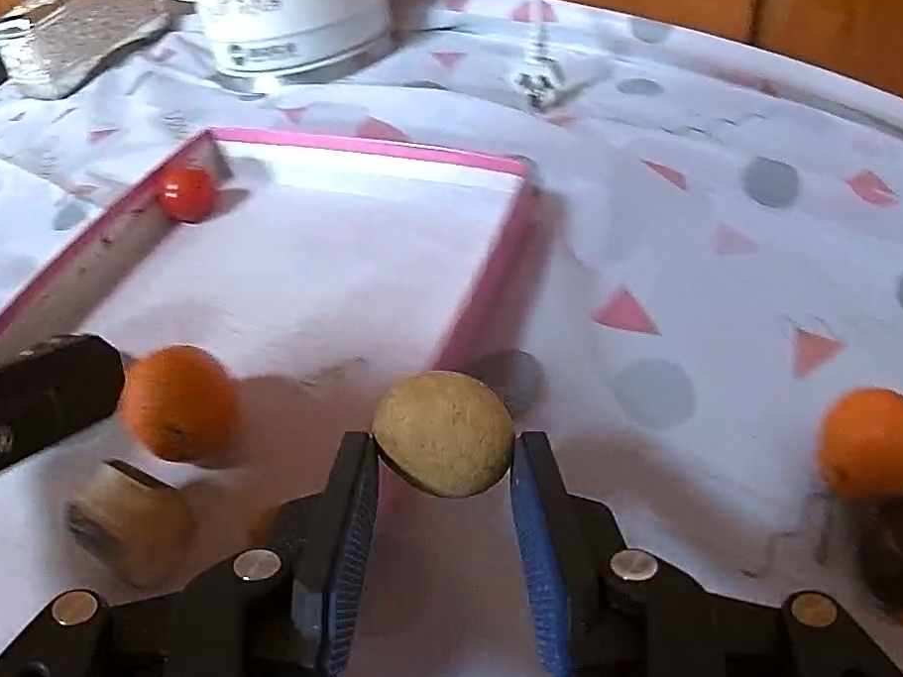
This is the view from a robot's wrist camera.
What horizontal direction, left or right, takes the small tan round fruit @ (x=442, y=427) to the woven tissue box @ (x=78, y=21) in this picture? left
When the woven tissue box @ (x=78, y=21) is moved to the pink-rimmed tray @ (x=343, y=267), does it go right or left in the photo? right
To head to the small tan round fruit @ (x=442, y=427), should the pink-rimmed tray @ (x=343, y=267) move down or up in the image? down
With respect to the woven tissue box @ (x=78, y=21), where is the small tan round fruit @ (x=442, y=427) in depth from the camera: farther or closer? closer
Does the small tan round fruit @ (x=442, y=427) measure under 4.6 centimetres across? Yep
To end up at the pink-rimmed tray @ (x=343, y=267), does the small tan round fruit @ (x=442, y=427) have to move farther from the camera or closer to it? farther
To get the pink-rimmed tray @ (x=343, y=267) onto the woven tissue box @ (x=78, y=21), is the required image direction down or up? up
